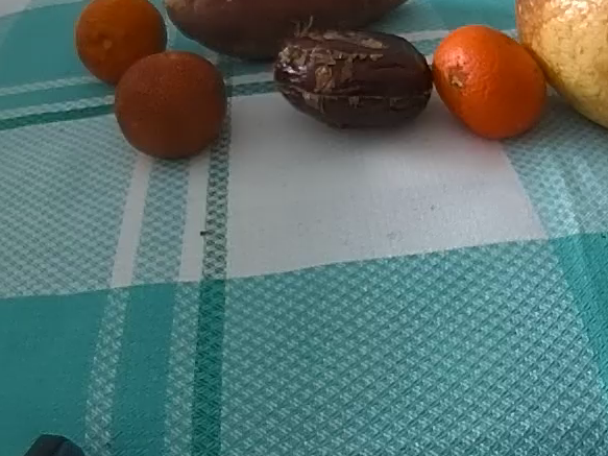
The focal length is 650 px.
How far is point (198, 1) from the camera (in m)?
0.189
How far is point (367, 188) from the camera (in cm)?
16.5
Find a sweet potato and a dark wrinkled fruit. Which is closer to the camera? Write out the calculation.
Sweet potato: pixel (241, 1), depth ≈ 18.9 cm
Dark wrinkled fruit: pixel (350, 80), depth ≈ 16.8 cm
Depths: 16.8 < 18.9
Answer: dark wrinkled fruit
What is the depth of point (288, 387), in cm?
12.6
